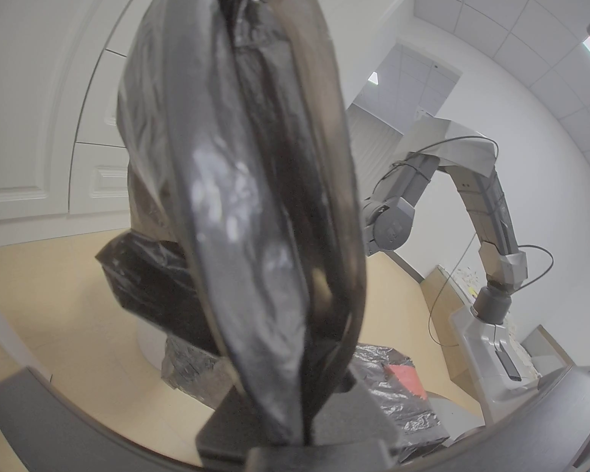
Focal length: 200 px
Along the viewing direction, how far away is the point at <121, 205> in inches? I'd estimate 16.3 in.
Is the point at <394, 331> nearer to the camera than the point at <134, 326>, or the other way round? the point at <134, 326>
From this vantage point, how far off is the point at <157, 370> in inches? About 11.9 in.
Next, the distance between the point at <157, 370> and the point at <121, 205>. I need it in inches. Around 16.1 in, point to point.
